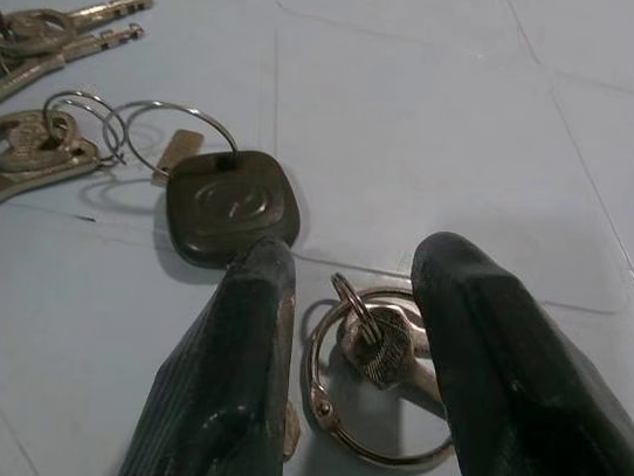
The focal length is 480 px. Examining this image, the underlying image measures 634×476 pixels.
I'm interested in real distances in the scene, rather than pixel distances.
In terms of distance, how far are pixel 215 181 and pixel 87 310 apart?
4.4 centimetres

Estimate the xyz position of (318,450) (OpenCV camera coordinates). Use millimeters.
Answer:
(0, 46, 103)

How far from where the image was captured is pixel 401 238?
5.31 inches

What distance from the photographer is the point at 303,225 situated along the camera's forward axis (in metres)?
0.131

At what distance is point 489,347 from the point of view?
0.065m

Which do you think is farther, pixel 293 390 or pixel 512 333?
pixel 293 390

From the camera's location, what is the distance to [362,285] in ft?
0.406

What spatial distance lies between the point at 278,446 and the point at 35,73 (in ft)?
0.421

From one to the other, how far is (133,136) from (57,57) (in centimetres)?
3.6

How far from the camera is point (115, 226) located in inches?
4.77

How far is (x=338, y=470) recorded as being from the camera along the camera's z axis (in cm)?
10.1

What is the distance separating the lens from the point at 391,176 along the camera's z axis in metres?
0.147

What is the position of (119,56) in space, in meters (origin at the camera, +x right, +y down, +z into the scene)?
(-0.064, -0.059, 0.151)

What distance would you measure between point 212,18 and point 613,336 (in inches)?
6.59

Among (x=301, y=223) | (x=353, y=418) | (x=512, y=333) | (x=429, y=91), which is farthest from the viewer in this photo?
(x=429, y=91)

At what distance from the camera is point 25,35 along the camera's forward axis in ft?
0.461

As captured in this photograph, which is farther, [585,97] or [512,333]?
[585,97]

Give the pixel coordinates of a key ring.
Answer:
(362, 392)
